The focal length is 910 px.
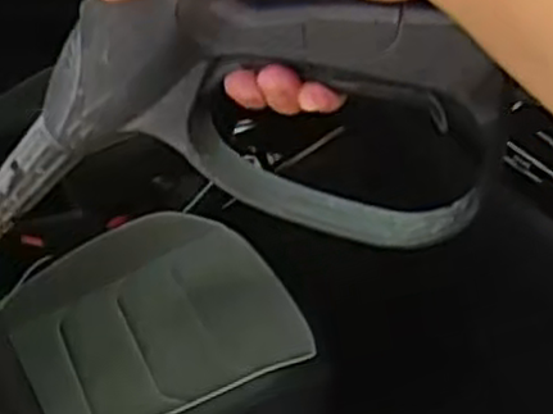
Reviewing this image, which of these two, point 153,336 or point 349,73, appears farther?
point 153,336

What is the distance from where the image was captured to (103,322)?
1.477 m

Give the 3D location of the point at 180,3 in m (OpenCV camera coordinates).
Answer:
(-0.041, -0.086, 0.384)

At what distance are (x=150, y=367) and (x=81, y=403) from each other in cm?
11.7

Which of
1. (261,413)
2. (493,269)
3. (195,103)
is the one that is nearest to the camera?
(195,103)

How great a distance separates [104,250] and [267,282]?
0.350 m

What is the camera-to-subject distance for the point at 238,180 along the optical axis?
0.437 metres

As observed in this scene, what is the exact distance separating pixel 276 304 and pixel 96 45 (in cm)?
100.1

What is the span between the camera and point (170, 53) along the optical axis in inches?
15.88

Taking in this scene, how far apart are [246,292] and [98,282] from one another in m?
0.294

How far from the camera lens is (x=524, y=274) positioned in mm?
1519

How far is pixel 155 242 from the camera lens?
159.7 centimetres

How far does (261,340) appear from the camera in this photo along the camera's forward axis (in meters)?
1.339

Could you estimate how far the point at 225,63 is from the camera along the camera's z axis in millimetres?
405

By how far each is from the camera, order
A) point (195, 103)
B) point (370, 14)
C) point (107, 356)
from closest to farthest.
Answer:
point (370, 14), point (195, 103), point (107, 356)

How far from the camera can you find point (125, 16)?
398 millimetres

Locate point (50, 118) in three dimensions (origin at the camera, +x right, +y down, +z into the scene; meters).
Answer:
(-0.115, -0.045, 0.456)

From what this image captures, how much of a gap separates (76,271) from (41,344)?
186mm

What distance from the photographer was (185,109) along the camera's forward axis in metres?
0.425

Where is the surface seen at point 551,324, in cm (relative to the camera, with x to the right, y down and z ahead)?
(44.1, 19.1, 150.5)

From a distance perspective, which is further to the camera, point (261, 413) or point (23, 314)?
point (23, 314)

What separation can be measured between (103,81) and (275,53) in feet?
0.292

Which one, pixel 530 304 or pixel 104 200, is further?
pixel 104 200
